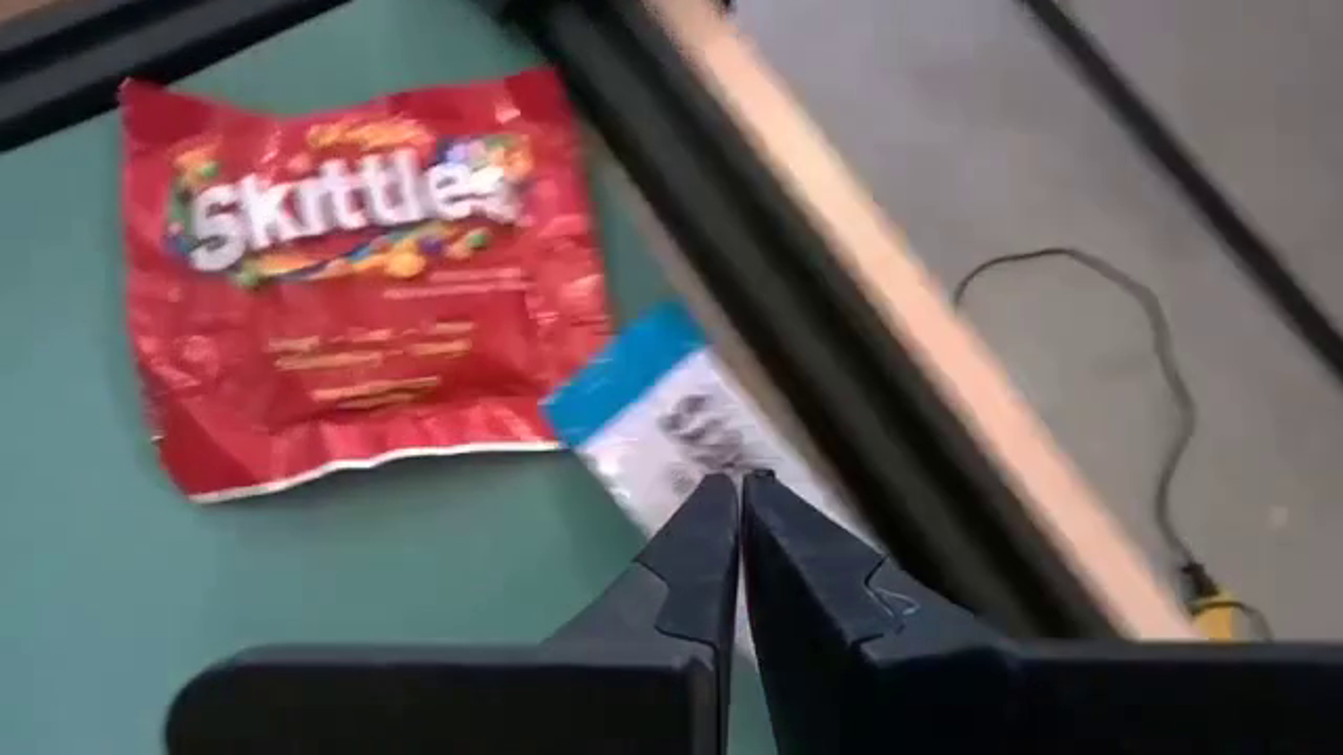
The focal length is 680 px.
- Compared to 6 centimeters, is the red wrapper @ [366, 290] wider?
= yes
